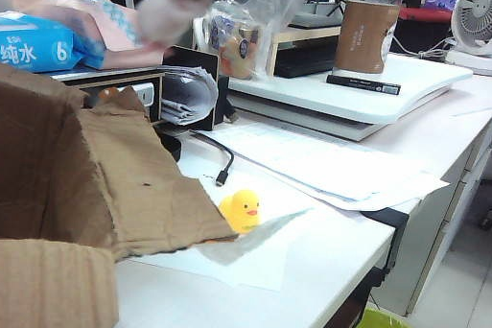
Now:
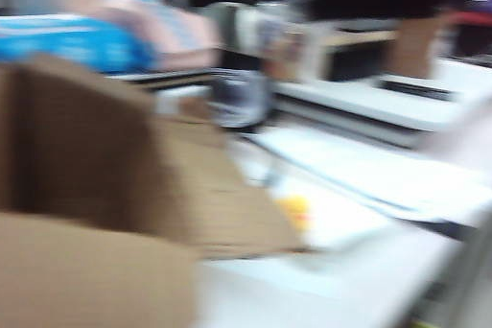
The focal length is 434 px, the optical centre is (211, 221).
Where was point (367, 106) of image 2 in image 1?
[317, 102]
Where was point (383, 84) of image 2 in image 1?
[334, 80]
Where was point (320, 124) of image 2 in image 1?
[274, 119]
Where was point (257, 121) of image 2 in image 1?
[211, 117]
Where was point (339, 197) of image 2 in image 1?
[288, 191]
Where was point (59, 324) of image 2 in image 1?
out of view
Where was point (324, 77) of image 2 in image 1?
[277, 73]
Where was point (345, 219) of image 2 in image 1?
[293, 213]
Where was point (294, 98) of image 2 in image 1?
[249, 94]
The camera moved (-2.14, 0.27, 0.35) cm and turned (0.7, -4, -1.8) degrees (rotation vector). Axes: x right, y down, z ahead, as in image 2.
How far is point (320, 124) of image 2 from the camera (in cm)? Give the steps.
Same point in image 1: (274, 119)
Lens distortion: small
Without the rotation = (274, 119) rotated by (-0.7, 4, 1.8) degrees = (308, 126)
Parallax in x = 308 - 320 = -12 px
Pixels from centre = 308 - 211 = 97 px
Depth = (focal length * move right - pixels from centre * move ahead) / parallax = (434 * (-2.14) - 97 * 0.35) / (-12) = (-928.76 - 33.95) / (-12) = -962.71 / (-12) = 80.2 cm
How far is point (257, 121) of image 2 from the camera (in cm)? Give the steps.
Same point in image 1: (211, 117)
Lens distortion: small
Without the rotation = (211, 117) rotated by (-0.7, 4, 1.8) degrees = (244, 123)
Parallax in x = 244 - 257 = -13 px
Pixels from centre = 244 - 211 = 33 px
Depth = (focal length * move right - pixels from centre * move ahead) / parallax = (434 * (-2.14) - 33 * 0.35) / (-13) = (-928.76 - 11.55) / (-13) = -940.31 / (-13) = 72.3 cm
